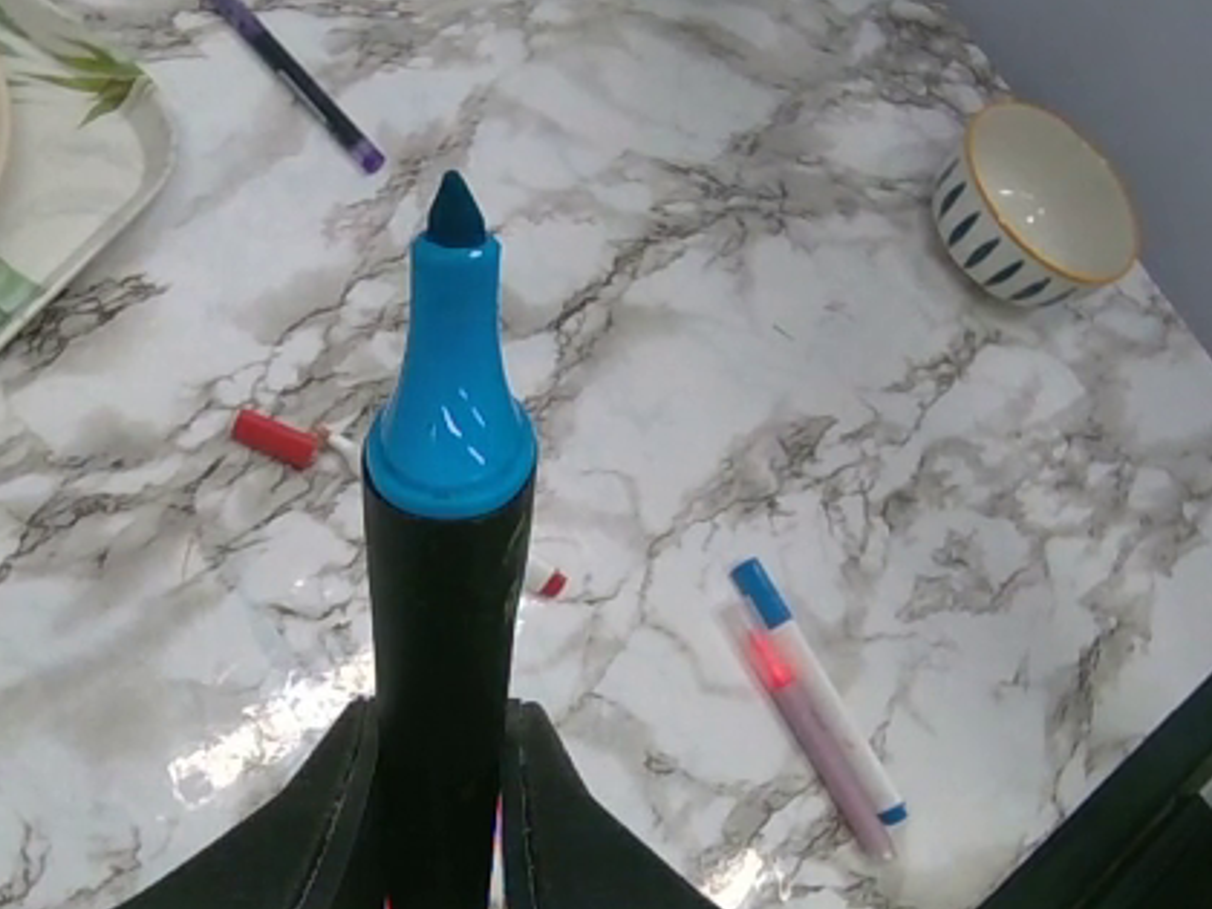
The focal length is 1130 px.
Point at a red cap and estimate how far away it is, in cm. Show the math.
Pixel: (264, 434)
Edges: (233, 422), (317, 456)
Size in the image = √((317 - 233)² + (456 - 422)²) = 91 px
Physical size ≈ 3.2 cm
Depth = focal length × physical size / size in the image = 1130 × 3.2 / 91 = 39.7 cm
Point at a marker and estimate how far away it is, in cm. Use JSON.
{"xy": [223, 1], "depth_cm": 48.4}
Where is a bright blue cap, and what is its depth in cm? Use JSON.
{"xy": [751, 578], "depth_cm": 47.3}
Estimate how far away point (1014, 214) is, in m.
0.609
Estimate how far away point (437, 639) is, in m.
0.112
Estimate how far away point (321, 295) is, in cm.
45.5
